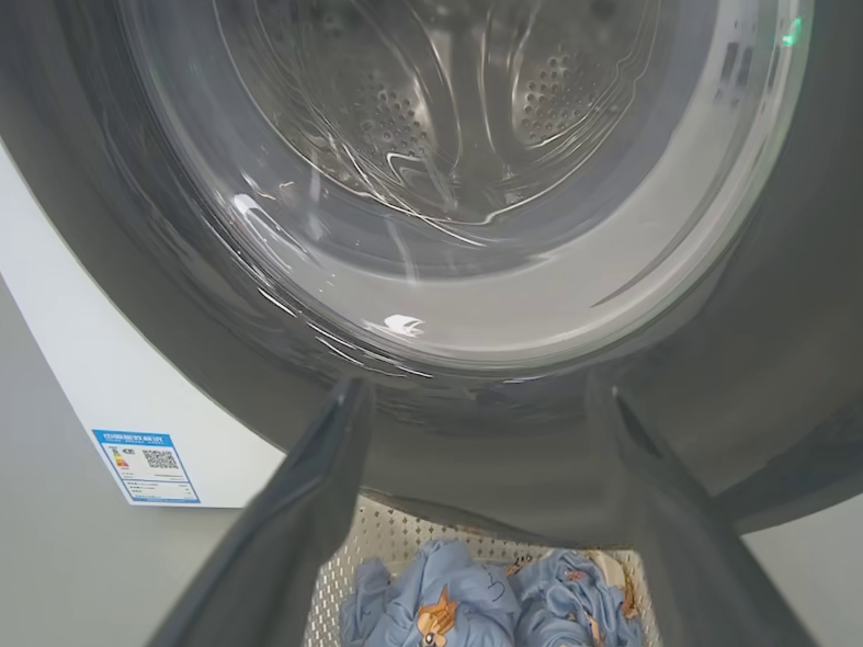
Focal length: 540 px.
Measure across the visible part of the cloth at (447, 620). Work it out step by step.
Physical size ≈ 14.2 cm
Edges: (340, 620), (515, 620)
Apparent size = 515 - 340 = 175 px
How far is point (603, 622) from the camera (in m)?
0.392
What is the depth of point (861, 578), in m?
0.545
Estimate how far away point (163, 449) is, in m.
0.461
